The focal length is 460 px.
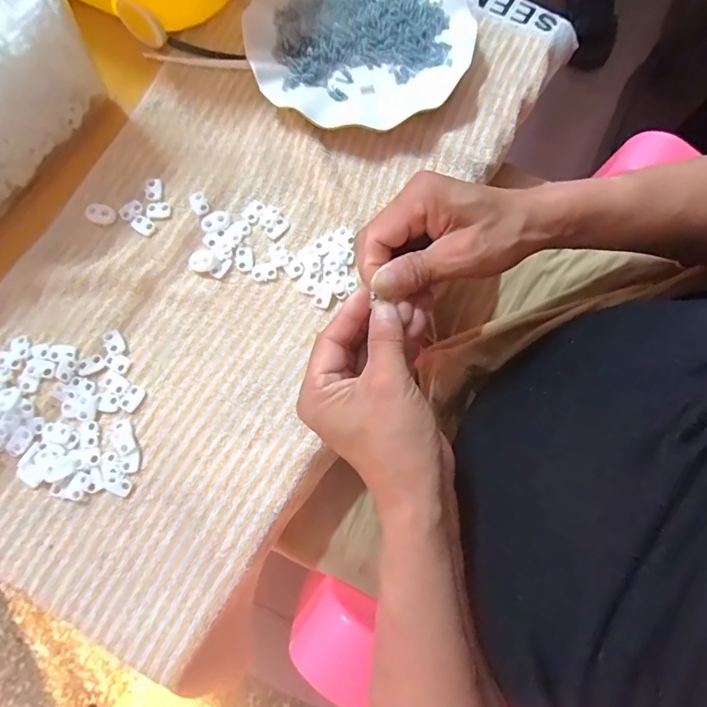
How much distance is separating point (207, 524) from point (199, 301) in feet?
0.524

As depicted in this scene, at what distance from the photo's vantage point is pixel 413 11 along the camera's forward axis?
1.255ft

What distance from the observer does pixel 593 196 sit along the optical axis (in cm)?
29.5

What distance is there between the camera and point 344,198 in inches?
14.12

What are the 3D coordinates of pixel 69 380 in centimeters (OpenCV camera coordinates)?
(-20.4, 2.0, 33.1)

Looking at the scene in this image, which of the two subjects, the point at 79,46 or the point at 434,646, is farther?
the point at 79,46

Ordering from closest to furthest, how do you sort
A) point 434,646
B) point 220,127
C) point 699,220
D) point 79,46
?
point 434,646 < point 699,220 < point 79,46 < point 220,127

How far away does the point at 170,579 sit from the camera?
30.6 cm

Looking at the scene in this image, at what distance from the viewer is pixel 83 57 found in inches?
13.04

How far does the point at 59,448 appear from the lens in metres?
0.321

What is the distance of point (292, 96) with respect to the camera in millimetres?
364

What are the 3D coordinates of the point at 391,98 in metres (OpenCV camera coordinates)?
(0.031, -0.210, 0.375)

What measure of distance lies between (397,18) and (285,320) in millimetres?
275

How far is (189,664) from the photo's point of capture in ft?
0.971

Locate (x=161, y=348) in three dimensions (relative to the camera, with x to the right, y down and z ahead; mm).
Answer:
(-141, -4, 339)

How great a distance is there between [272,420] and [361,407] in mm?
97

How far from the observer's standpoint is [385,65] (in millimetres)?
384

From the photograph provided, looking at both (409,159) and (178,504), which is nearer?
(178,504)

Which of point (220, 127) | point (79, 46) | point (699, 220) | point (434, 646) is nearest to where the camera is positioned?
point (434, 646)

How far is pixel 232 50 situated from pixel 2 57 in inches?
6.72

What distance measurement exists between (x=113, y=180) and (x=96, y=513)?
9.92 inches

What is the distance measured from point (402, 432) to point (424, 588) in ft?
0.274

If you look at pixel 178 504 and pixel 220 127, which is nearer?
pixel 178 504
